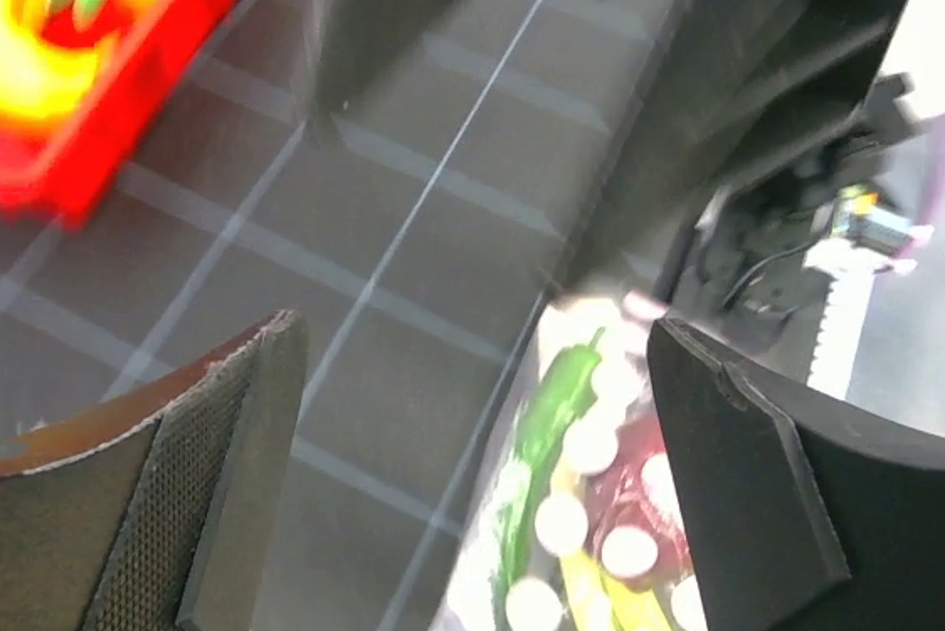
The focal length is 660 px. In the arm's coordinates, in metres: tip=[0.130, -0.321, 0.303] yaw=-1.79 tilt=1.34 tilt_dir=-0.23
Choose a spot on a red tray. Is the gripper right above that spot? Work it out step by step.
Red tray: at (56, 177)
Where the gripper would land: (461, 487)
Gap right in the picture ~ -0.252 m
Gap up in the picture ~ 0.171 m
Picture right, in the arm's axes = (cos(yaw), sin(yaw)) = (cos(-1.79), sin(-1.79)) = (-0.217, -0.976)
Picture up, in the arm's axes = (-sin(yaw), cos(yaw)) = (0.976, -0.217)
Move = gap right * picture right + gap up * picture up = -0.252 * (-0.217, -0.976) + 0.171 * (0.976, -0.217) = (0.222, 0.209) m
Goal = tip + move = (0.130, -0.321) + (0.222, 0.209) = (0.352, -0.112) m
Distance to move = sqrt(0.222**2 + 0.209**2) = 0.305 m
Lined up (within 0.02 m)? 0.305 >= 0.02, so no
